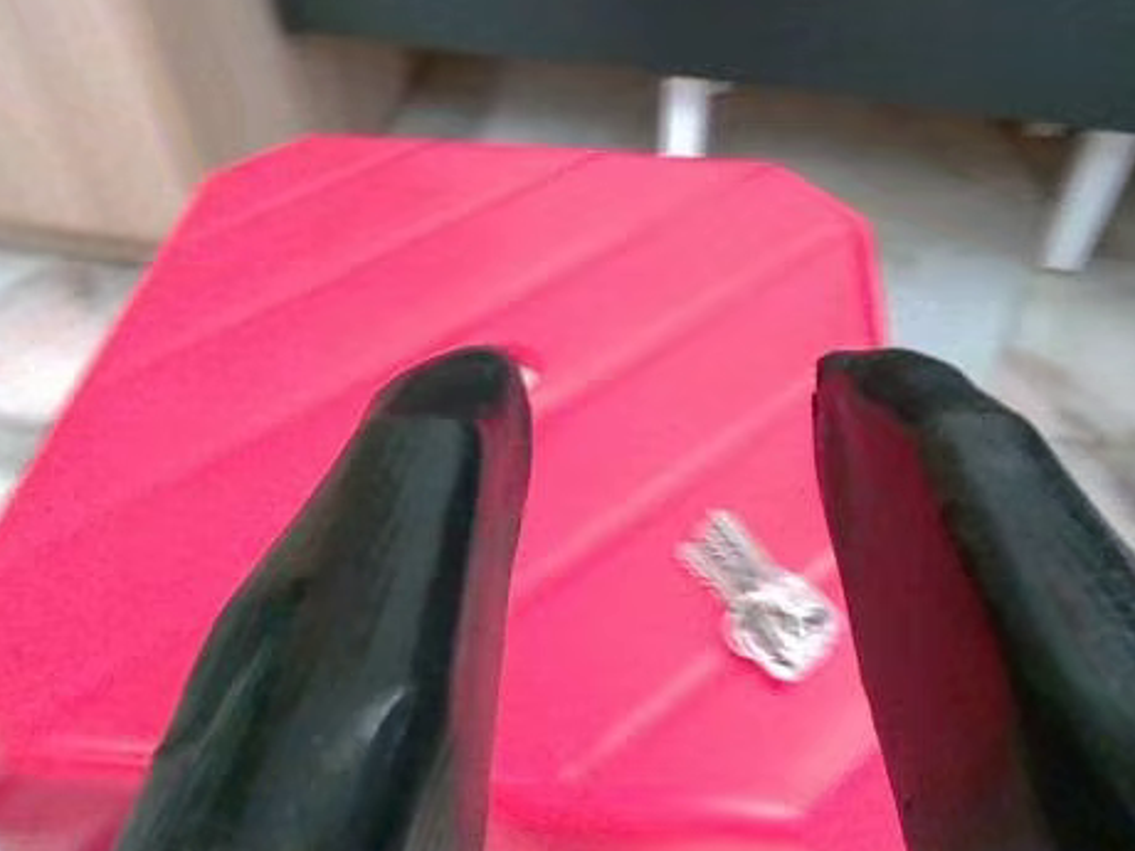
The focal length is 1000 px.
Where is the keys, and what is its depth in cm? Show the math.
Pixel: (756, 598)
Edges: (687, 543), (821, 660)
Size in pixels = √((821 − 687)² + (660 − 543)²) = 178 px
Actual size ≈ 4.2 cm
Distance from the camera = focal length × actual size / size in pixels = 1000 × 4.2 / 178 = 23.6 cm
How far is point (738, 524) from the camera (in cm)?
25.0
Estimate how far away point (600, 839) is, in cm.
20.2
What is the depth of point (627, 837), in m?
0.201
